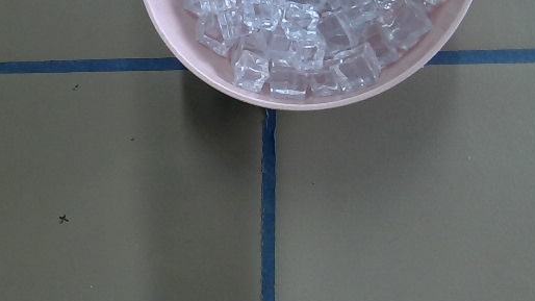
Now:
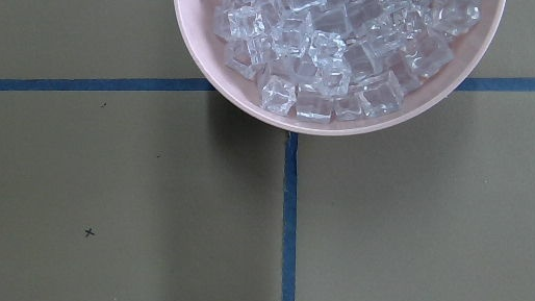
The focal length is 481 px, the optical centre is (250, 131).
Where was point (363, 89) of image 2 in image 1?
[339, 62]
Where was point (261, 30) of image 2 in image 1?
[233, 3]
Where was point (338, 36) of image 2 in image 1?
[312, 8]
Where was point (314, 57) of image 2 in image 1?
[287, 30]
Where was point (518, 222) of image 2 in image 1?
[503, 198]
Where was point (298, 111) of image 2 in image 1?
[272, 88]
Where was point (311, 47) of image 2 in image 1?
[284, 19]
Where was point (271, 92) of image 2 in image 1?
[242, 67]
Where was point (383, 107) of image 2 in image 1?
[360, 81]
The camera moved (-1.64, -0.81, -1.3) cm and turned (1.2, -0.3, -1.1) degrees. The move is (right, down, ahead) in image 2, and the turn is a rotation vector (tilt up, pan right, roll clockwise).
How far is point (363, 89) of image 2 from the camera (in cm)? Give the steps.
Match in image 1: (339, 62)
Lens distortion: small
Corrected for the turn = (339, 62) rotated by (-1.2, 0.3, 1.1) degrees = (343, 74)
Parallax in x = 343 - 363 = -20 px
Pixels from centre = 343 - 250 = 93 px
Depth = (focal length * move right - pixels from centre * move ahead) / parallax = (481 * (-1.64) - 93 * (-1.3)) / (-20) = (-788.84 - (-120.9)) / (-20) = -667.94 / (-20) = 33.4 cm
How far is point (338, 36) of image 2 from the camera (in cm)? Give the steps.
Match in image 1: (312, 8)
Lens distortion: small
Corrected for the turn = (312, 8) rotated by (-1.2, 0.3, 1.1) degrees = (316, 20)
Parallax in x = 316 - 338 = -22 px
Pixels from centre = 316 - 250 = 66 px
Depth = (focal length * move right - pixels from centre * move ahead) / parallax = (481 * (-1.64) - 66 * (-1.3)) / (-22) = (-788.84 - (-85.8)) / (-22) = -703.04 / (-22) = 32.0 cm
